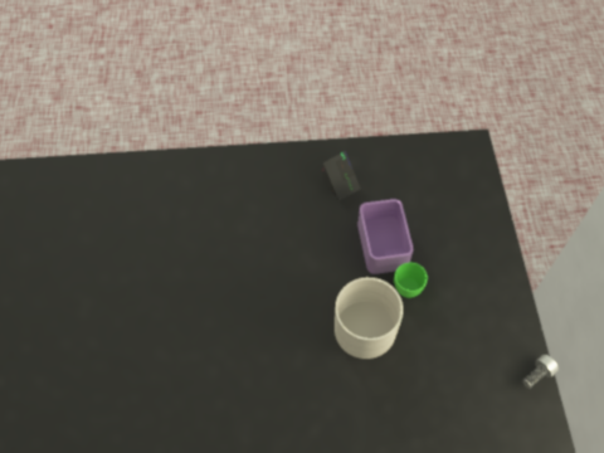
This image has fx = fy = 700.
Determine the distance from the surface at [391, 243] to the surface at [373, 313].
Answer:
About 0.125 metres
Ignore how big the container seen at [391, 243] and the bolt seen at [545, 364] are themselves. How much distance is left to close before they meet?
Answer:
About 0.237 metres
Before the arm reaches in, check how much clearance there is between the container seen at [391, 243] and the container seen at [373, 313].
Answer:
About 0.046 metres
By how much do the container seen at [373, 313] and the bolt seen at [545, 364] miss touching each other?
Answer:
About 0.192 metres
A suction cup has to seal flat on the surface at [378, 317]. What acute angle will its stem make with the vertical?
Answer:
About 0°
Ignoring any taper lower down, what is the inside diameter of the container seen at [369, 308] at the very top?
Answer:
About 0.089 metres
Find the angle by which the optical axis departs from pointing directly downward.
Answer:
About 30°
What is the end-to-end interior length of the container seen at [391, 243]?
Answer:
About 0.094 metres
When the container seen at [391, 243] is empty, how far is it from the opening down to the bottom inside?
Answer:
About 0.046 metres
